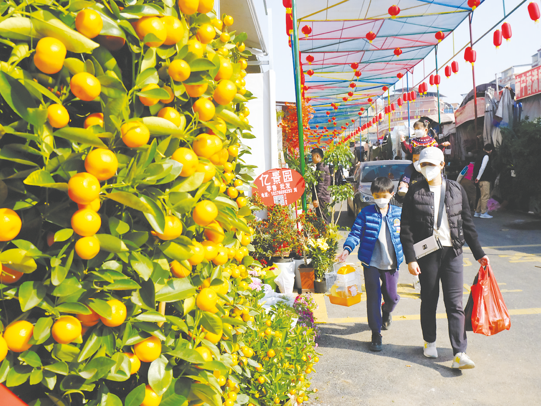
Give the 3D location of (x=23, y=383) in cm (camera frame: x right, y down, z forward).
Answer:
(-54, 39, 92)

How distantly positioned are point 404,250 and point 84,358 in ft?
10.3

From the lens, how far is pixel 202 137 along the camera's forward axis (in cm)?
118

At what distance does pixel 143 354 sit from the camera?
3.27ft

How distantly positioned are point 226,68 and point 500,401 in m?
3.06

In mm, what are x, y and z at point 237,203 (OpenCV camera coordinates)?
(-143, 0, 1780)

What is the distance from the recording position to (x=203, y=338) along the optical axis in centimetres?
125

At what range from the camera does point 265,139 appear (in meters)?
7.44

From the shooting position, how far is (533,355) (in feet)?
11.7

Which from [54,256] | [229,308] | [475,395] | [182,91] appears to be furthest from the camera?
[475,395]

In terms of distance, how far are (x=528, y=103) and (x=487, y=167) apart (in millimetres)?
3912

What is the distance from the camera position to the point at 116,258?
3.21ft

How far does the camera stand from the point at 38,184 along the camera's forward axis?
82 cm

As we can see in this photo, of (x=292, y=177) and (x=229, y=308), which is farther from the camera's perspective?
(x=292, y=177)

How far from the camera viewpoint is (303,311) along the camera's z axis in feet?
11.9

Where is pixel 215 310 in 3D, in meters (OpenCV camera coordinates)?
(-0.16, 0.31, 1.19)

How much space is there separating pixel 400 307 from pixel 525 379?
73.0 inches

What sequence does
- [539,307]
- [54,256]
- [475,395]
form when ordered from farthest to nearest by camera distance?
[539,307] > [475,395] > [54,256]

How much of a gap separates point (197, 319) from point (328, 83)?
2079 cm

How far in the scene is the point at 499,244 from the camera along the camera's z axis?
7890 millimetres

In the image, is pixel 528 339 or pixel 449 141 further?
pixel 449 141

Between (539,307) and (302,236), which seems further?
(302,236)

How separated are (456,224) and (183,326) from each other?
303 centimetres
